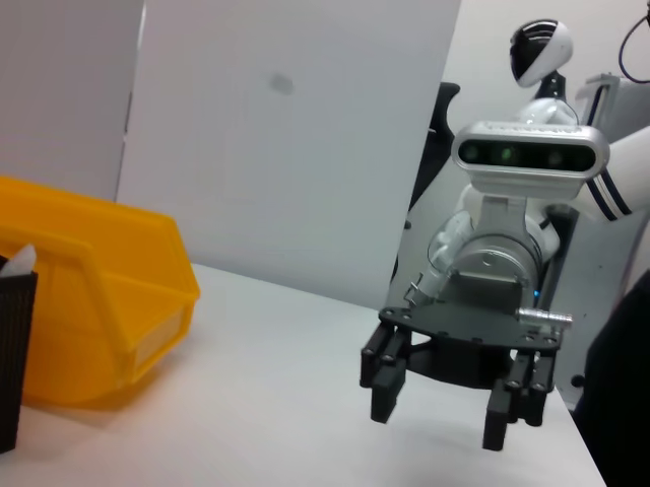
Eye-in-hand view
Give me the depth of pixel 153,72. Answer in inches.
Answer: Pixel 153,72 sits about 32.8 inches away.
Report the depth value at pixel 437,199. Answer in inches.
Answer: That's 105.0 inches.
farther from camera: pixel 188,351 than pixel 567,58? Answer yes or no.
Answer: No.
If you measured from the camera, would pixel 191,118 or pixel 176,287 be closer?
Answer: Pixel 176,287 is closer.
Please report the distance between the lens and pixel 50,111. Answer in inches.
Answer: The camera is 27.2 inches from pixel 50,111.
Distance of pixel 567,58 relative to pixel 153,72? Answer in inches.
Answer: Looks like 61.1 inches.
